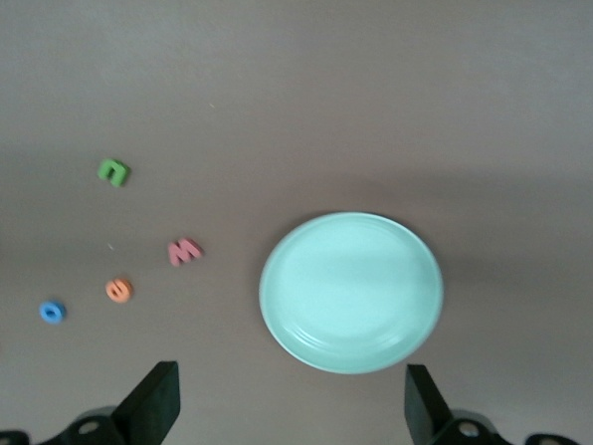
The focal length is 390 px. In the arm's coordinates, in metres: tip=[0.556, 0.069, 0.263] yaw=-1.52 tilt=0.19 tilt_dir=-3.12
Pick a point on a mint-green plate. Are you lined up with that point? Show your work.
Mint-green plate: at (350, 293)
Spot straight below the gripper: (309, 213)
Gap right in the image ≈ 0.045 m
Gap up in the image ≈ -0.094 m
Image right, in the arm's axes = (cos(yaw), sin(yaw)) = (cos(-1.52), sin(-1.52)) = (0.051, -0.999)
Image up, in the arm's axes = (-sin(yaw), cos(yaw)) = (0.999, 0.051)
Move = gap right × image right + gap up × image up = 0.045 × (0.051, -0.999) + (-0.094) × (0.999, 0.051) = (-0.092, -0.050) m
Goal = tip + move = (0.556, 0.069) + (-0.092, -0.050) = (0.464, 0.019) m
Length of the move = √((-0.092)² + (-0.050)²) = 0.105 m
Lined up (within 0.02 m)? 0.105 ≥ 0.02, so no
